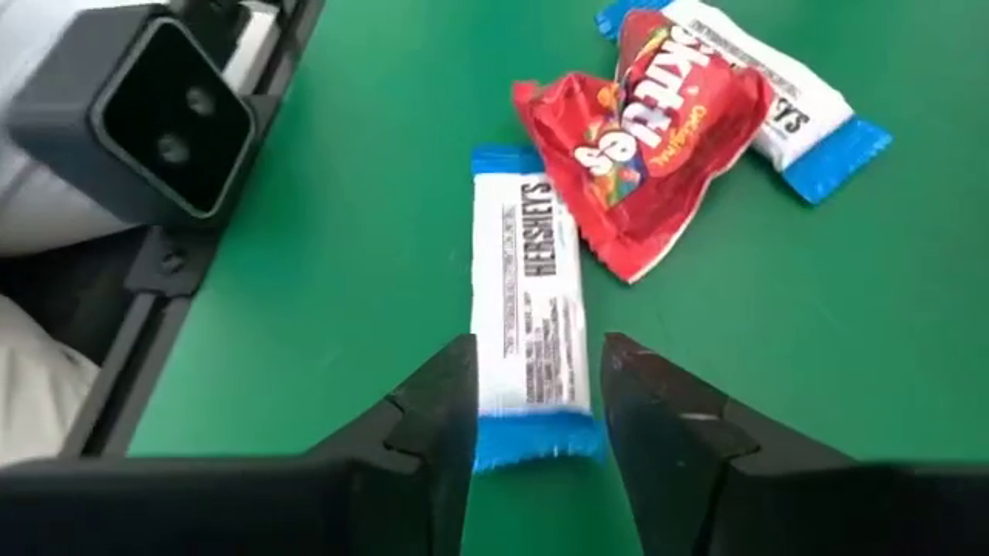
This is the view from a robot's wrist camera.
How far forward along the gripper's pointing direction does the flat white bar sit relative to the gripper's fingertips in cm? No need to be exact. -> 3
